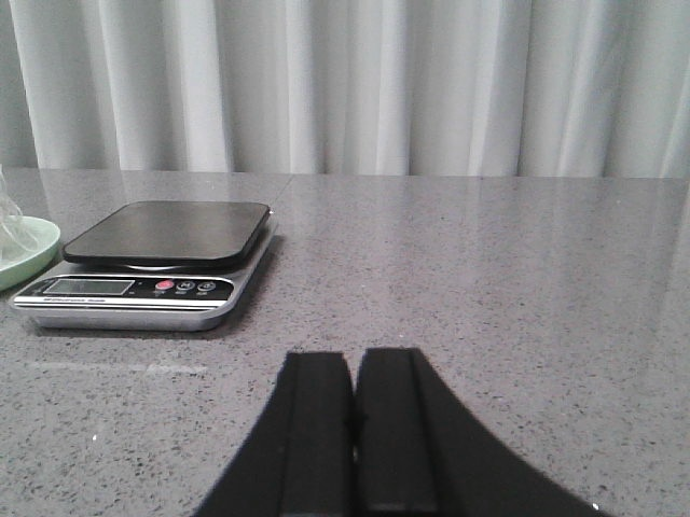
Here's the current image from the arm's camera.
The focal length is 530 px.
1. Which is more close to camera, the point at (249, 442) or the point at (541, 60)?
point at (249, 442)
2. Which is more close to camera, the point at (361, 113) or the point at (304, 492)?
point at (304, 492)
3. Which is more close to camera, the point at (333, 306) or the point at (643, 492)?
point at (643, 492)
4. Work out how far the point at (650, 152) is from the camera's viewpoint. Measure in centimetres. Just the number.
76.5
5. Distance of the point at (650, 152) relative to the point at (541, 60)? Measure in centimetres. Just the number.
20.9
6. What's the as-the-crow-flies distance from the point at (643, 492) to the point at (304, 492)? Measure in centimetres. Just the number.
21.7
